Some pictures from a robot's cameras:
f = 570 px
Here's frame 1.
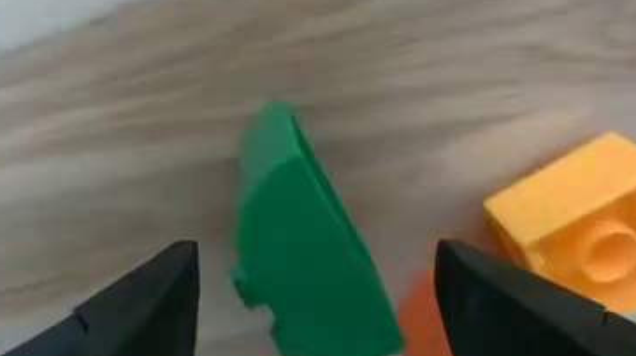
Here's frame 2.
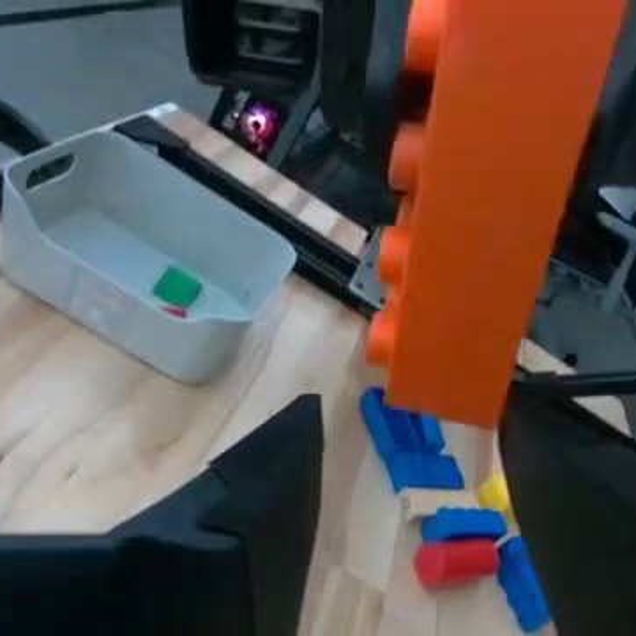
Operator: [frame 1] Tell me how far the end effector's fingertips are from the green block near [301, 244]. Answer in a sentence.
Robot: Distance from the claw tips to the green block near [301, 244] is estimated at 1.1 centimetres.
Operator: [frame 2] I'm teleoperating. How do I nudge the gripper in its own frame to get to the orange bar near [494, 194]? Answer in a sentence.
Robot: Reaching the orange bar near [494, 194] means the fingers travel 1.0 centimetres right, 4.4 centimetres up and 1.2 centimetres back.
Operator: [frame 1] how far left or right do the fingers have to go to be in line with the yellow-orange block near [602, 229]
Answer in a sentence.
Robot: Compared with the fingertips, the yellow-orange block near [602, 229] sits off to the side by 6.0 centimetres right.
